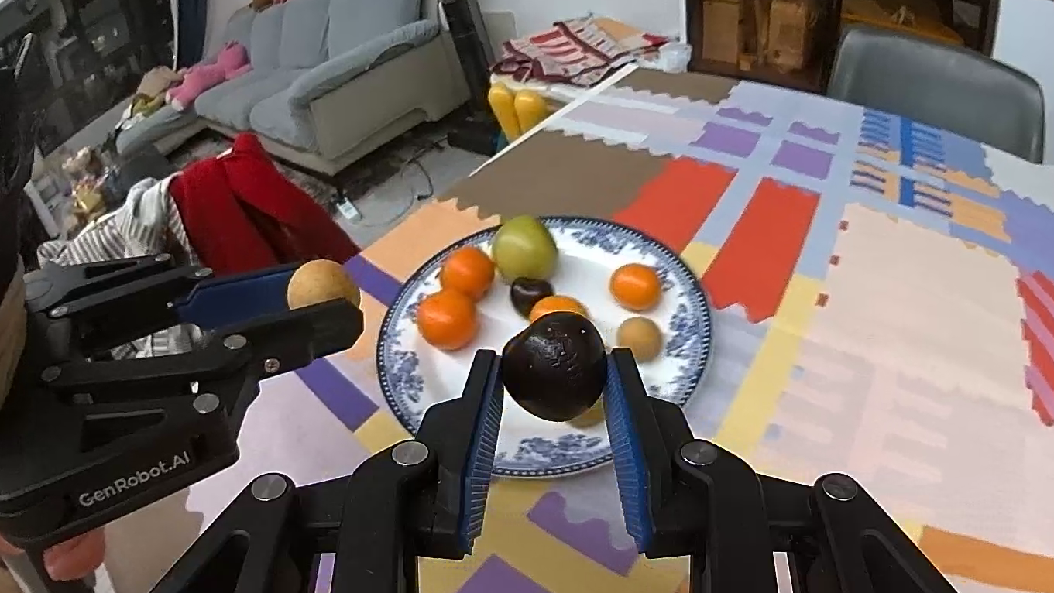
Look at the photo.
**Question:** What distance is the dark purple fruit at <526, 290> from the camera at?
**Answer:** 31.1 centimetres, roughly.

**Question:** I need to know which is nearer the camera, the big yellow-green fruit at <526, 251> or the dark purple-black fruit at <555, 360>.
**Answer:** The dark purple-black fruit is nearer.

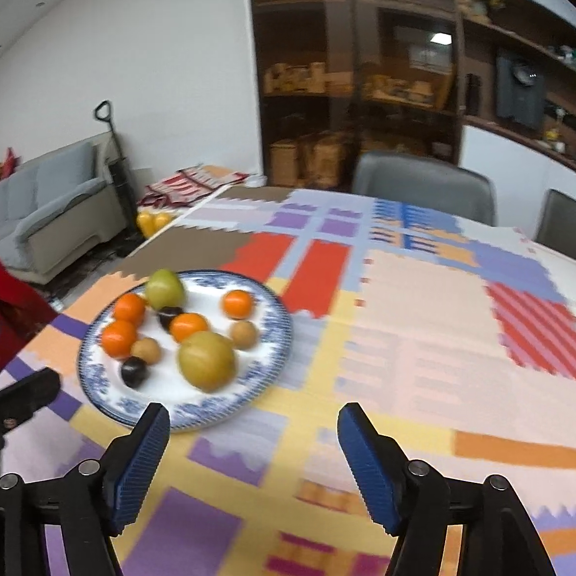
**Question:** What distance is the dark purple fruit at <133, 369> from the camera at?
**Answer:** 24.6 centimetres, roughly.

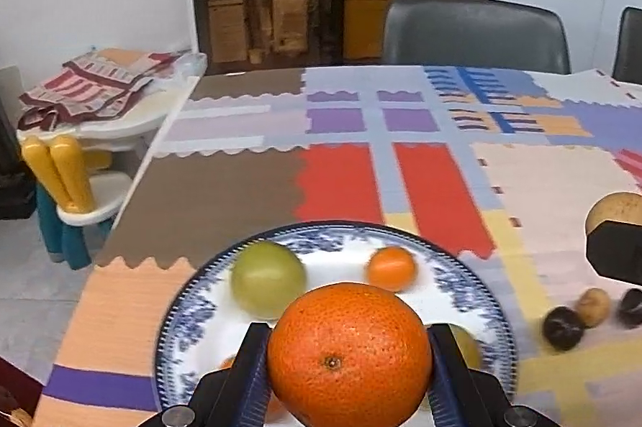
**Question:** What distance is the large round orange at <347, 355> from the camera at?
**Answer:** 9.5 centimetres, roughly.

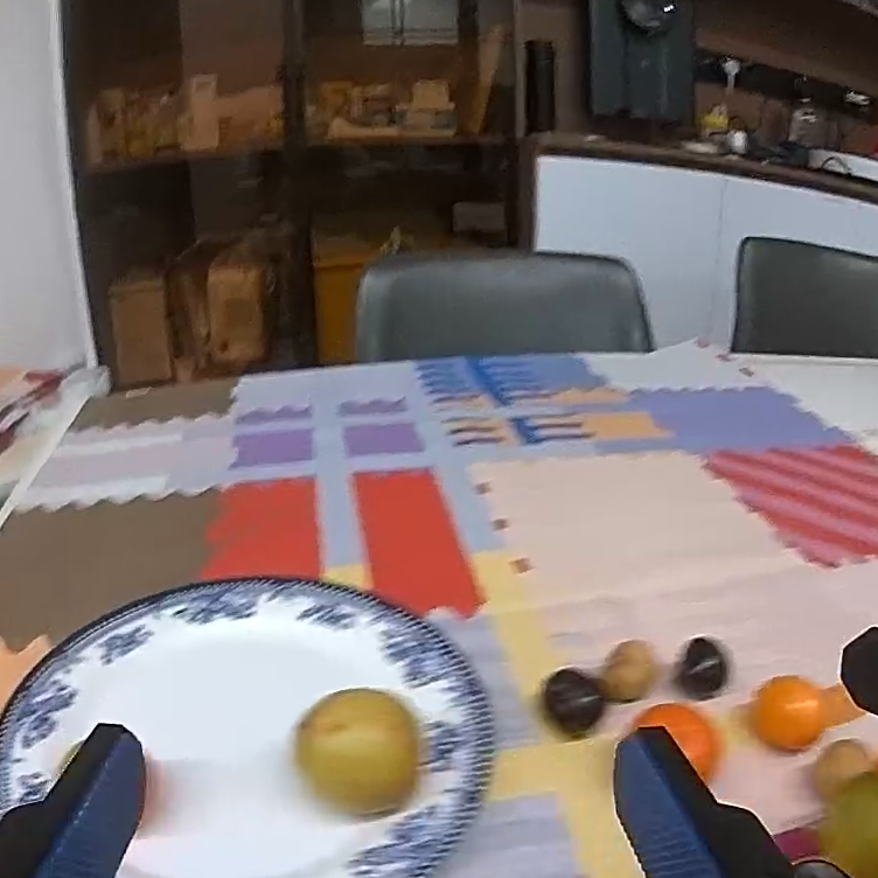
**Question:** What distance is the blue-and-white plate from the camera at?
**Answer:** 24.4 centimetres, roughly.

